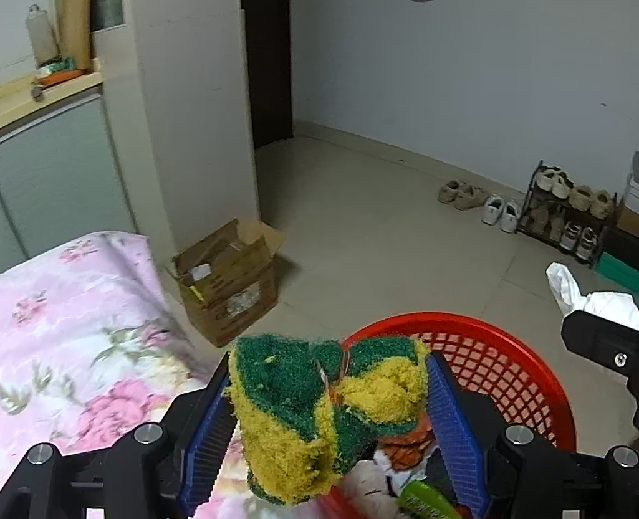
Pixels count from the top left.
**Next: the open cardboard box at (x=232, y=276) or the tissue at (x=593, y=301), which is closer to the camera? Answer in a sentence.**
Pretty sure it's the tissue.

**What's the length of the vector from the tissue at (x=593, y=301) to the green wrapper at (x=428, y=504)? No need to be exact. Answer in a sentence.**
It's about 229 millimeters.

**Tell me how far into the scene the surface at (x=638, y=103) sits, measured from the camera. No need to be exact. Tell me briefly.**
Somewhere near 1085 millimeters.

